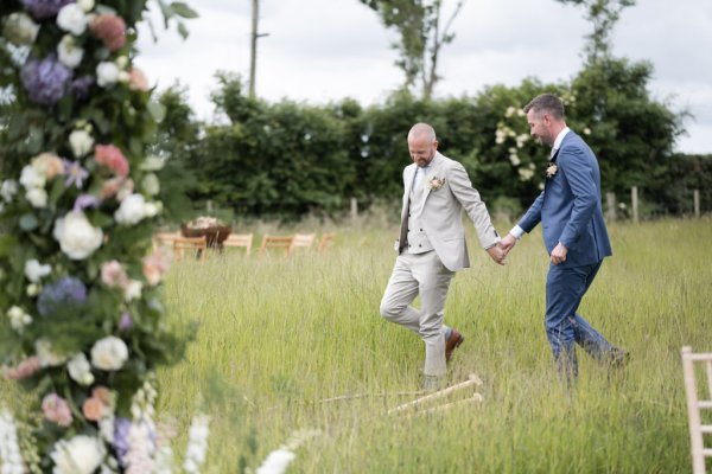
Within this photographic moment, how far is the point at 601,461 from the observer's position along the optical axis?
400cm

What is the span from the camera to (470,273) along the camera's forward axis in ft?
27.9

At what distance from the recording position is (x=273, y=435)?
13.5 ft

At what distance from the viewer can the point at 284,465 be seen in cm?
278

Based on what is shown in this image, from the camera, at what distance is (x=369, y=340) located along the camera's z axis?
249 inches

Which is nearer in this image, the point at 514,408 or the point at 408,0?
the point at 514,408

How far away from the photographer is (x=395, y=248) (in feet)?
20.2

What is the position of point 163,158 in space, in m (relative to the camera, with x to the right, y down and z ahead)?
(-0.61, -0.25, 2.78)

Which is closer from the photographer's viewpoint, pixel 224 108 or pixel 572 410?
pixel 572 410

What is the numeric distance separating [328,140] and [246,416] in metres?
15.3

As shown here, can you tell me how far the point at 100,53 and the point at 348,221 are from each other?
15882mm

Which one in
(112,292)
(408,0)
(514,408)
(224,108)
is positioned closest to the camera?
(112,292)

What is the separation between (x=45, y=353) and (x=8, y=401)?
2.09 m

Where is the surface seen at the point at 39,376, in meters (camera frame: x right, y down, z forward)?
(-0.98, 0.43, 2.74)

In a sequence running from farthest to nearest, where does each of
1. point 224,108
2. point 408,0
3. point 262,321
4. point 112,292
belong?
point 408,0
point 224,108
point 262,321
point 112,292

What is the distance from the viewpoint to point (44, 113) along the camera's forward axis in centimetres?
266

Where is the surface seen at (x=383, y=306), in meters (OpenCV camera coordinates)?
(0.19, 0.47, 6.02)

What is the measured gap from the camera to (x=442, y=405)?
14.7ft

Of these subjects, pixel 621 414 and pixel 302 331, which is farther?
pixel 302 331

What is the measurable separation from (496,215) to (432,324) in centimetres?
1326

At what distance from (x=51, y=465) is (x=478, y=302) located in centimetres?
476

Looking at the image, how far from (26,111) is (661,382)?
3.61 metres

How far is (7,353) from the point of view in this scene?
2621 mm
